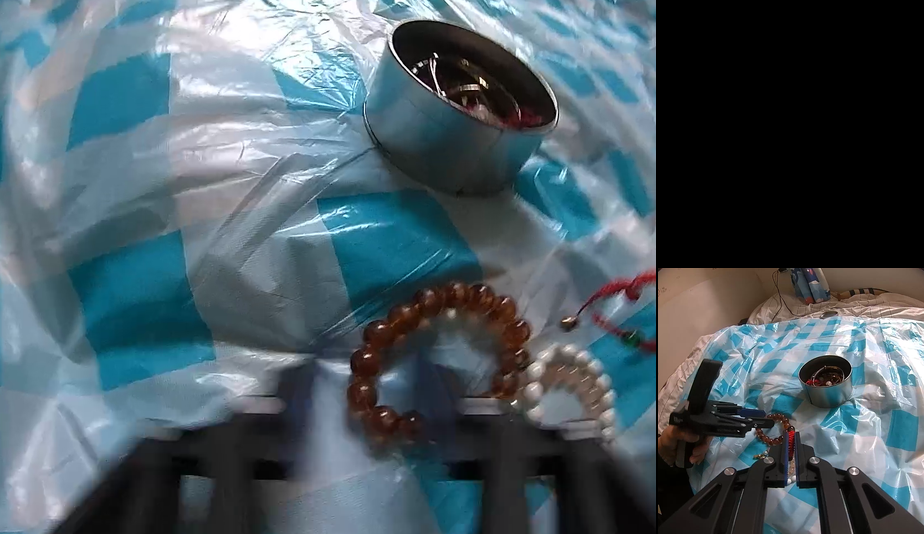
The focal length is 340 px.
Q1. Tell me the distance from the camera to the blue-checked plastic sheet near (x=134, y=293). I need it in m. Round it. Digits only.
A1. 0.12

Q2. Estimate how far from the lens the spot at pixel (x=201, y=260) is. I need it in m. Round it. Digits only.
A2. 0.12

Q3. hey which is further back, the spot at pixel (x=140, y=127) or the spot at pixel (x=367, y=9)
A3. spot at pixel (x=367, y=9)

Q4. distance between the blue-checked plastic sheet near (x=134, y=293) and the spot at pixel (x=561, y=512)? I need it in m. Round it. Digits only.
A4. 0.15

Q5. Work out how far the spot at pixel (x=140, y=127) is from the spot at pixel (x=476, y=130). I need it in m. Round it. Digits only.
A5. 0.14

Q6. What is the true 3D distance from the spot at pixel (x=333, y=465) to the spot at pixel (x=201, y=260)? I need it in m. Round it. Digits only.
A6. 0.09

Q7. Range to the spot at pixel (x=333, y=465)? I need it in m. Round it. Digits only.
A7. 0.10

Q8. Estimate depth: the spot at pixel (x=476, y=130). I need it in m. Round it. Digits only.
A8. 0.12

